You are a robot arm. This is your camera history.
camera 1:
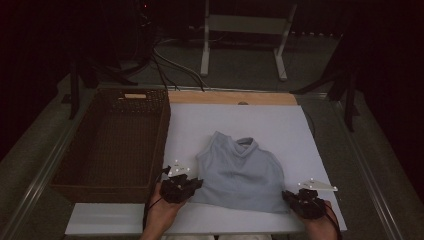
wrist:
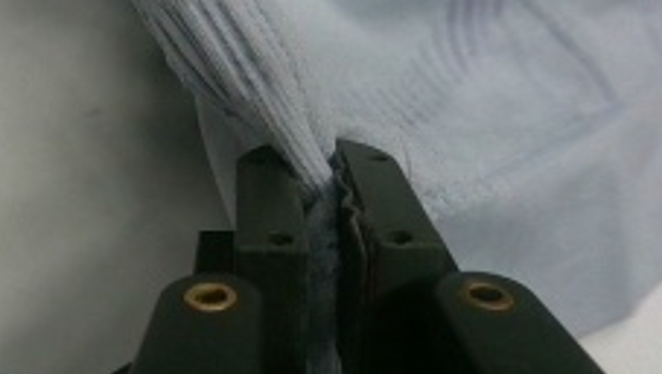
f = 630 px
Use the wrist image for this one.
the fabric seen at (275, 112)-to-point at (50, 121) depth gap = 0.040 m.
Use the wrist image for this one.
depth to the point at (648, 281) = 0.211 m.
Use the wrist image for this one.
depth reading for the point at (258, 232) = 0.084 m.
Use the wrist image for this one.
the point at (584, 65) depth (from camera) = 0.210 m.
